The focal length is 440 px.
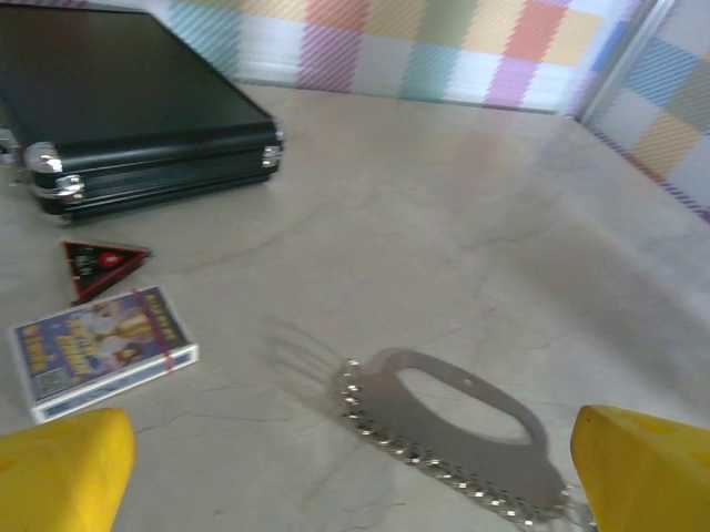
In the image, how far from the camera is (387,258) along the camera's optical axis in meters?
0.40

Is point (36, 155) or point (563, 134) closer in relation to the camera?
point (36, 155)

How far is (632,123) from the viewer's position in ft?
2.67

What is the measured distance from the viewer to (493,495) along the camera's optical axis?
0.26 metres

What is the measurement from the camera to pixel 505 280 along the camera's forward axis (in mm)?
419

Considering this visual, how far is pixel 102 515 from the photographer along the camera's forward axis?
0.08 meters

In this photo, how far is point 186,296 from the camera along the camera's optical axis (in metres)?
0.32

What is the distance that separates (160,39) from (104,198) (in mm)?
243

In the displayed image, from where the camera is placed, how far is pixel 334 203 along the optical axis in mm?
444

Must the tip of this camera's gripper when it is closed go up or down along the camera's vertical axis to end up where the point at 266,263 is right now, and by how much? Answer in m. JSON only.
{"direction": "up", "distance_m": 0.039}

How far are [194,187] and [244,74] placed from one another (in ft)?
1.02

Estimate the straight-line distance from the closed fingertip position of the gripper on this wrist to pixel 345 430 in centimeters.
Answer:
19.1

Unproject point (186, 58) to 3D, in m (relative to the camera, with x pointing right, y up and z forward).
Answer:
(-0.167, 0.217, 0.447)

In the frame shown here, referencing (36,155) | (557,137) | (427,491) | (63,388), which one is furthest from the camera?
(557,137)

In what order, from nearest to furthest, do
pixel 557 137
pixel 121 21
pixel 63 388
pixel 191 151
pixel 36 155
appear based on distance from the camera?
pixel 63 388 → pixel 36 155 → pixel 191 151 → pixel 121 21 → pixel 557 137

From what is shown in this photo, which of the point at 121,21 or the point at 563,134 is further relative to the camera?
the point at 563,134

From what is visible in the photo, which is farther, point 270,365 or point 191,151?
point 191,151

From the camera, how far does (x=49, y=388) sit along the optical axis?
9.02 inches

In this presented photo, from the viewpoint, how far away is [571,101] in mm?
865

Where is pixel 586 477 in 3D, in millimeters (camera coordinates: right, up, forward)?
(50, -44, 90)

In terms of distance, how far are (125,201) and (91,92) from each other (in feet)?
0.32

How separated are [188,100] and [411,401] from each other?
0.31 metres

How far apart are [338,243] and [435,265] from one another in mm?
93

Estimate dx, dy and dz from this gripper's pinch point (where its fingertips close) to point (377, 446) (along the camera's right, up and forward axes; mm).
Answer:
(17, -76, 176)

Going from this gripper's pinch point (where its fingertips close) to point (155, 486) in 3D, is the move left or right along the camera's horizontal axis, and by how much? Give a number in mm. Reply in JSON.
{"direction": "left", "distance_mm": 101}

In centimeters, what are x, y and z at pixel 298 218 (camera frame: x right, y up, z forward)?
(-4.7, 4.6, 41.1)

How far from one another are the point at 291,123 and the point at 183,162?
0.740 feet
